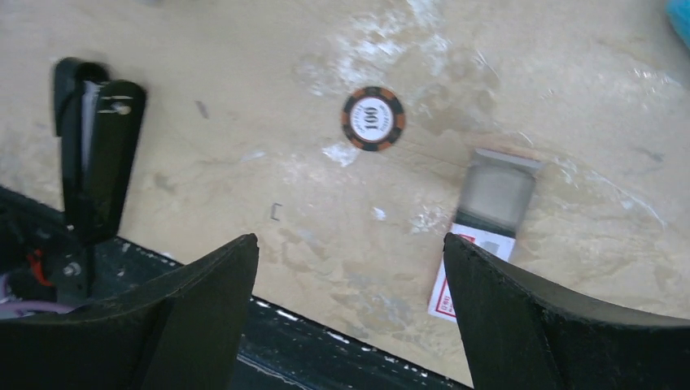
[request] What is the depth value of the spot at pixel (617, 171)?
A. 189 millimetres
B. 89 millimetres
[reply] A
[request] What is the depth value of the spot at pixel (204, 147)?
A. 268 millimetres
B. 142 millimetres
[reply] A
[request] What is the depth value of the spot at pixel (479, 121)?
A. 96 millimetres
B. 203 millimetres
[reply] B
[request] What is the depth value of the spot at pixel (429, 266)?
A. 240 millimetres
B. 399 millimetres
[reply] A
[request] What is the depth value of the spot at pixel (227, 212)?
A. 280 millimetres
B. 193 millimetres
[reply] A
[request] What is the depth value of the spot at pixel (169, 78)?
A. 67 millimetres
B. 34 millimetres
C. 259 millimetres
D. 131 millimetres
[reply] C
